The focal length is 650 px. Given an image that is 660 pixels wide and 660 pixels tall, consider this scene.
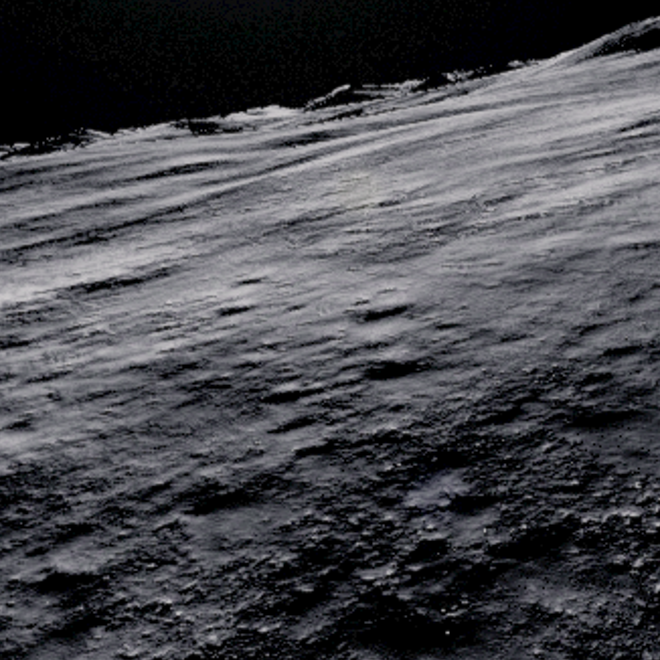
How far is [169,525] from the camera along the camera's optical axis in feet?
32.8

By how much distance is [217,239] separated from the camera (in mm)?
32381

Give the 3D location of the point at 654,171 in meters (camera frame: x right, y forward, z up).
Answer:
(10.73, 20.35, 5.25)

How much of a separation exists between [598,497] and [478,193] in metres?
18.8

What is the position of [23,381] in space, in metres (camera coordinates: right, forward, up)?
(-8.13, 18.27, -1.36)

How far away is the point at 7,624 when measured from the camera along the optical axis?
29.5 ft

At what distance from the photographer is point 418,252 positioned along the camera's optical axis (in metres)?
19.2

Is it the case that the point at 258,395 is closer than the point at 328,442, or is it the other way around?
the point at 328,442

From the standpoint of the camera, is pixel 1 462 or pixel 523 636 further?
pixel 1 462

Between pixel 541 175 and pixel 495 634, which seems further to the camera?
pixel 541 175

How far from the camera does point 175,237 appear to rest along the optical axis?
121 feet

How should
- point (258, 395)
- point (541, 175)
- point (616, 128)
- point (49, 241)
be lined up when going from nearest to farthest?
1. point (258, 395)
2. point (541, 175)
3. point (616, 128)
4. point (49, 241)

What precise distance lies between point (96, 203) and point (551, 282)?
55.6m

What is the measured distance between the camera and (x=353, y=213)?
1112 inches

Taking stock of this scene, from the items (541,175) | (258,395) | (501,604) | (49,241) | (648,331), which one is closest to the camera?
(501,604)

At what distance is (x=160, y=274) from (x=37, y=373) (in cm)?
1002

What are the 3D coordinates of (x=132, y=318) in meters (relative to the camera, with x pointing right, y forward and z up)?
(-6.31, 21.74, 0.38)

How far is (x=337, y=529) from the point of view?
881cm

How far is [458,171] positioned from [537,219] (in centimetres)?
1361

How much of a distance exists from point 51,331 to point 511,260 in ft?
52.3

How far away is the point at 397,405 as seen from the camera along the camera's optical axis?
11165 mm

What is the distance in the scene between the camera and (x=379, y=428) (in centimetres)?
1069

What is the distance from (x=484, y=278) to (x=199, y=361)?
23.5 feet
